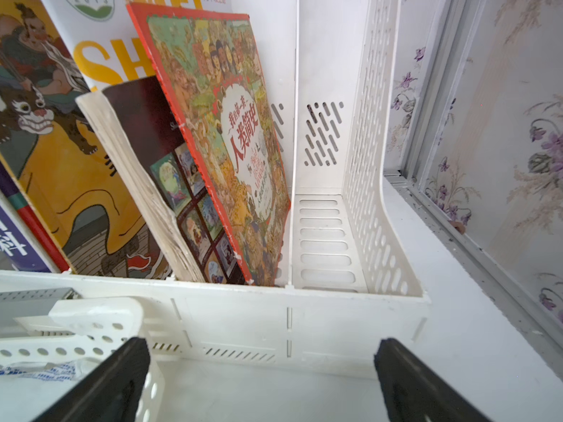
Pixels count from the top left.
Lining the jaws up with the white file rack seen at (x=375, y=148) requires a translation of 5 inches right and 1 inch up.
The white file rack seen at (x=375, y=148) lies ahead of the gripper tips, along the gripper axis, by 7 inches.
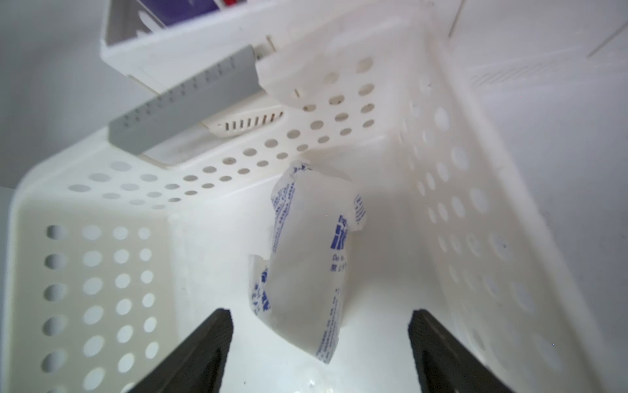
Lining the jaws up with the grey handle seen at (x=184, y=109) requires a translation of 2 inches left and 3 inches up.
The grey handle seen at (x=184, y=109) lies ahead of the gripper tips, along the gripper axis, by 2 inches.
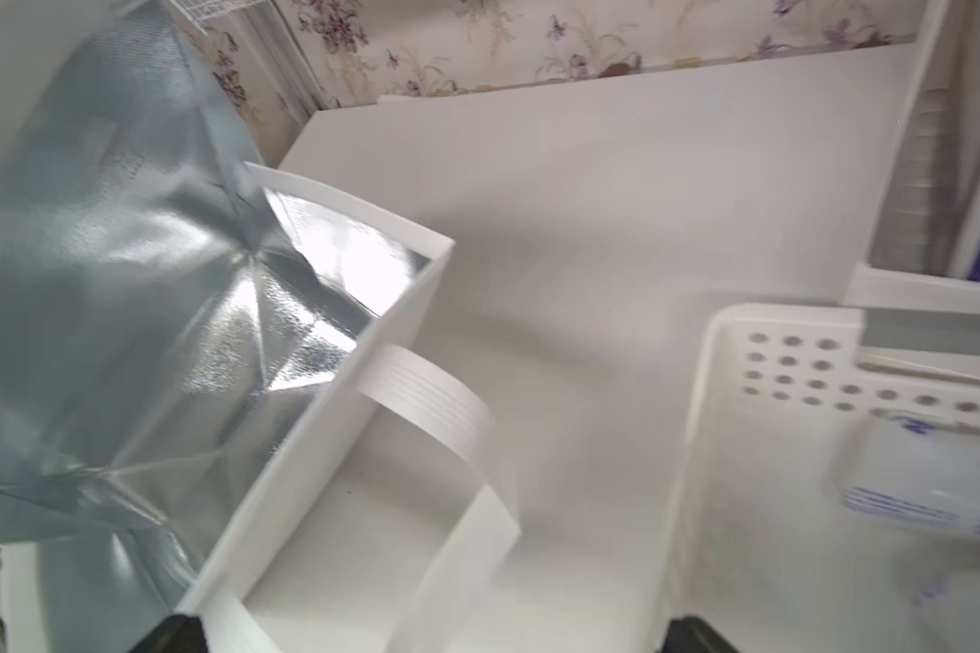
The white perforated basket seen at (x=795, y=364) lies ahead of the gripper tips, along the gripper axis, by 7 inches.
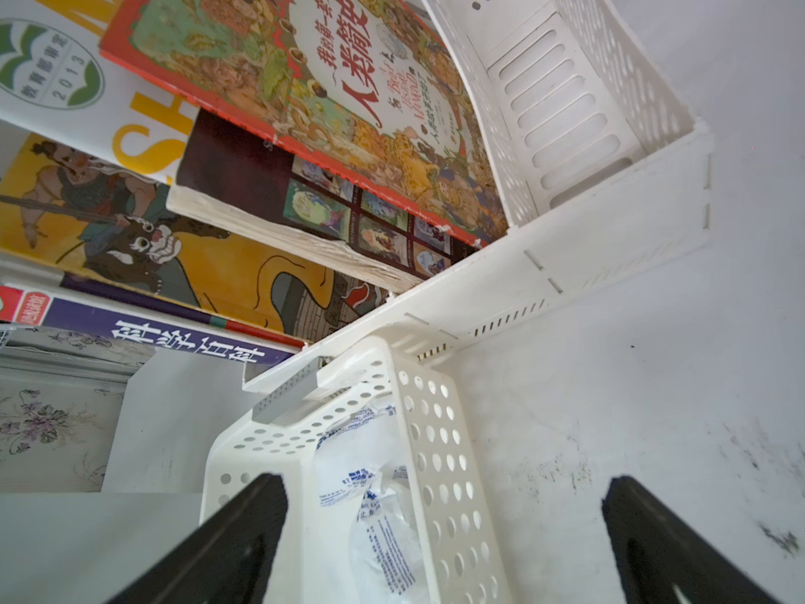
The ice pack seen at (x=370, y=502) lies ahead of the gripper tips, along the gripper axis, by 3 inches.
